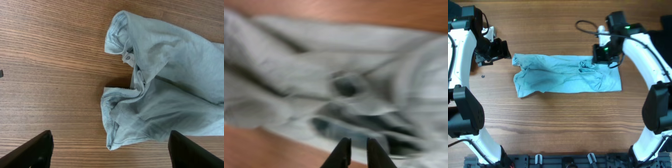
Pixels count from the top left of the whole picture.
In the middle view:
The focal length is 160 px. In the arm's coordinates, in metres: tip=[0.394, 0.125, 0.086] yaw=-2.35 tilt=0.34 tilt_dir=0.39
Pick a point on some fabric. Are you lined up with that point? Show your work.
Fabric: pixel (438, 88)
Where the gripper would land: (385, 94)
Offset right in the image ~ 0.054 m
Offset up in the image ~ 0.014 m
Image right, in the arm's axes = (cos(yaw), sin(yaw)) = (cos(-2.35), sin(-2.35)) = (-0.703, -0.711)
Image up, in the arm's axes = (-sin(yaw), cos(yaw)) = (0.711, -0.703)
Move = offset right * image right + offset up * image up = 0.054 * (-0.703, -0.711) + 0.014 * (0.711, -0.703) = (-0.028, -0.048) m
Goal = tip + move = (0.394, 0.125) + (-0.028, -0.048) = (0.366, 0.077) m
Length of the move = sqrt((-0.028)**2 + (-0.048)**2) = 0.056 m
Lined up (within 0.02 m)? 0.056 >= 0.02, so no
